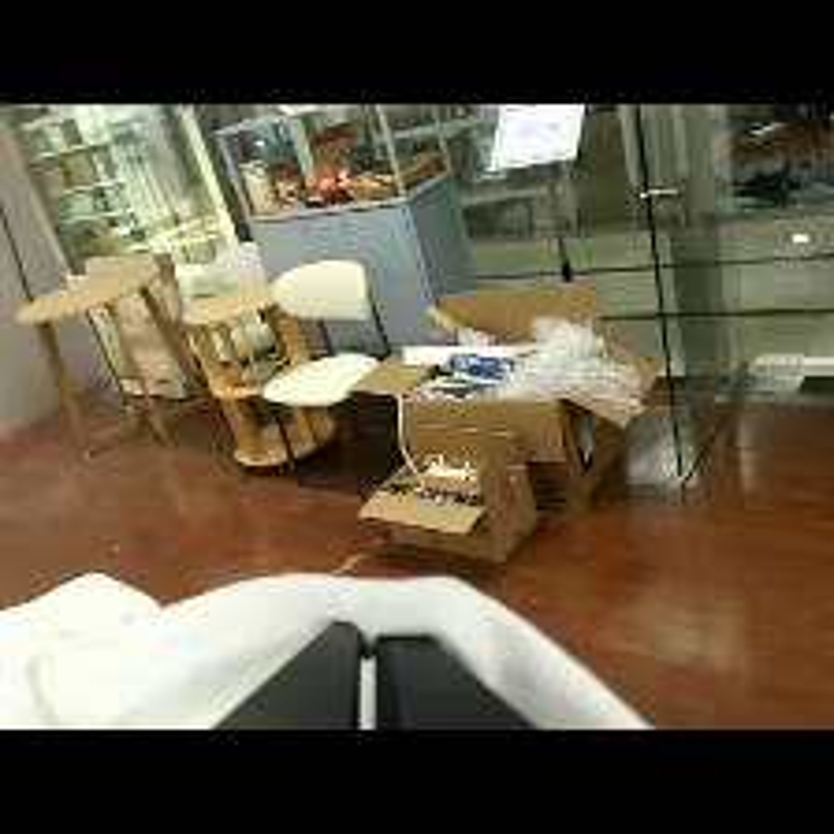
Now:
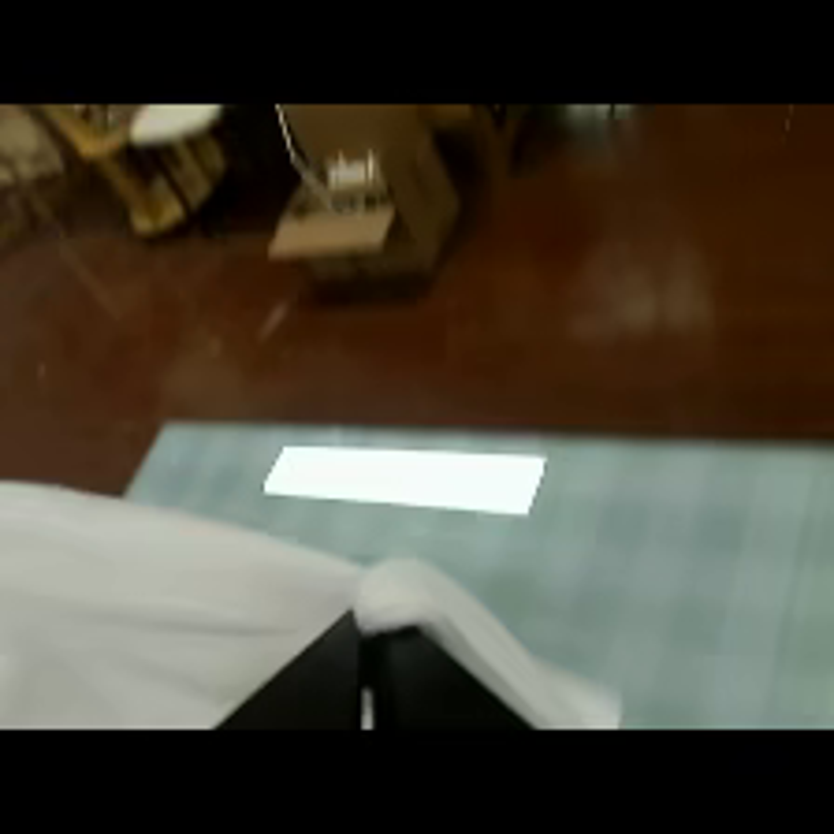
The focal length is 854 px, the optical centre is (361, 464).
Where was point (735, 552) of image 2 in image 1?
out of view
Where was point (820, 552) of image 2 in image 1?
out of view
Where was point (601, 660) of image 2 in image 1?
out of view
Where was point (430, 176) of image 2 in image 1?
[519, 490]
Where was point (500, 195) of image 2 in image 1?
[577, 521]
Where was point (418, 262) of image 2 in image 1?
[492, 560]
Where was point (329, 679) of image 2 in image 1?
on the gripper
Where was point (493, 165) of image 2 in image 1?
[575, 494]
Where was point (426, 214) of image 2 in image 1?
[508, 520]
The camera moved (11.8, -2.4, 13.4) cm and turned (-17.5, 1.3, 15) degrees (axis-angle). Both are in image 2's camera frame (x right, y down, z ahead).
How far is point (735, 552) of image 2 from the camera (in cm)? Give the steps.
Same point in image 1: out of view, so can't triangulate
Depth by eye ≈ 64.9 cm
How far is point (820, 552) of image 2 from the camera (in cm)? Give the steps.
Same point in image 1: out of view, so can't triangulate
Depth by eye ≈ 62.0 cm
